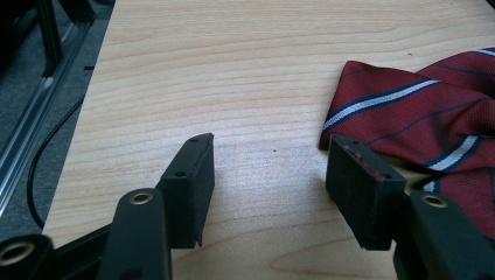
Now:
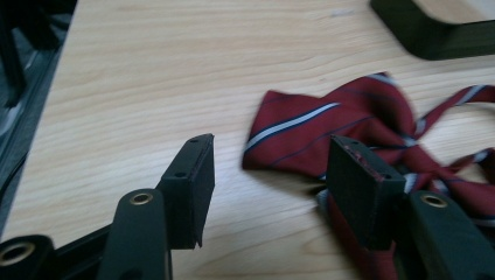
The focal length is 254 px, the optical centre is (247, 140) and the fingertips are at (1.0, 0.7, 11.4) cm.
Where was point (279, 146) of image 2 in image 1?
[369, 125]
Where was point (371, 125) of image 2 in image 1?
[487, 108]
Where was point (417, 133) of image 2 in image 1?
out of view
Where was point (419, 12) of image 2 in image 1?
out of view
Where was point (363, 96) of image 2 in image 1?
[472, 74]
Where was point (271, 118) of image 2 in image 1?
[355, 93]
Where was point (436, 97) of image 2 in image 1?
out of view
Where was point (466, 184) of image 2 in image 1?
out of view
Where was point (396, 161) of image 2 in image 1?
out of view
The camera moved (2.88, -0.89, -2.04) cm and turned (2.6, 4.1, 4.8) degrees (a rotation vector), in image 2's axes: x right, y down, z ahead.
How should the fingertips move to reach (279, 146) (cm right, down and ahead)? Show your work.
In image 1: (369, 125)
Lens distortion: small
With the camera's turn undone = (369, 125) rotated by (-2.6, -4.1, -4.8) degrees = (346, 128)
Shift in x = 346 - 279 = 67 px
Pixels from centre = 346 - 247 = 99 px
Depth = (focal length × move right - pixels from centre × move ahead) / shift = (254 × 2.88 - 99 × (-2.04)) / 67 = (731.52 - (-201.96)) / 67 = 933.48 / 67 = 13.9 cm
Right of the camera = (x - centre x) × depth / focal length = (279 - 247) × 13.9 / 254 = 1.8 cm
Down from the camera = (y - centre y) × depth / focal length = (146 - 140) × 13.9 / 254 = 0.3 cm
From the fingertips = (right, down, depth) - fingertips = (1.8, 0.3, 13.9) - (1.0, 0.7, 11.4) = (0.8, -0.4, 2.5) cm
Is that point where the fingertips would close? no
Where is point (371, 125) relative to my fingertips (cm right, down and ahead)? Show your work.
In image 1: (487, 108)
Lens distortion: small
With the camera's turn undone = (487, 108) rotated by (-2.6, -4.1, -4.8) degrees = (451, 103)
Shift in x = 451 - 371 = 80 px
Pixels from centre = 451 - 247 = 204 px
Depth = (focal length × move right - pixels from centre × move ahead) / shift = (254 × 2.88 - 204 × (-2.04)) / 80 = (731.52 - (-416.16)) / 80 = 1147.68 / 80 = 14.3 cm
Right of the camera = (x - centre x) × depth / focal length = (371 - 247) × 14.3 / 254 = 7.0 cm
Down from the camera = (y - centre y) × depth / focal length = (125 - 140) × 14.3 / 254 = -0.8 cm
From the fingertips = (right, down, depth) - fingertips = (7.0, -0.8, 14.3) - (1.0, 0.7, 11.4) = (6.0, -1.5, 2.9) cm
Is that point where the fingertips would close? no
